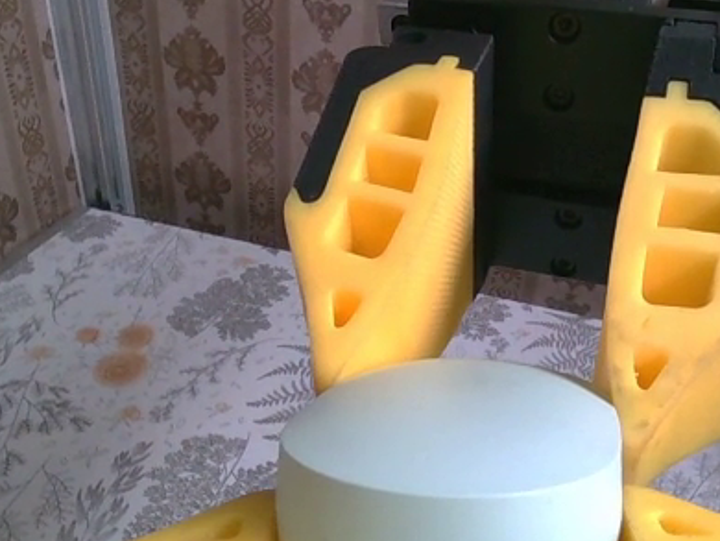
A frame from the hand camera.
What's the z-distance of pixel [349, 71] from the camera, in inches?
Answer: about 5.4 inches
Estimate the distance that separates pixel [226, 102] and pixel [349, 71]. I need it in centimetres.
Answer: about 66.0 centimetres
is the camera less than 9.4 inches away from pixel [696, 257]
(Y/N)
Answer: Y
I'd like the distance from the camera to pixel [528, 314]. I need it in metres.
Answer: about 0.682 metres
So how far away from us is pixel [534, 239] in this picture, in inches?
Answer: about 6.8 inches
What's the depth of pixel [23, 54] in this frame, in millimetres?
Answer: about 721 millimetres
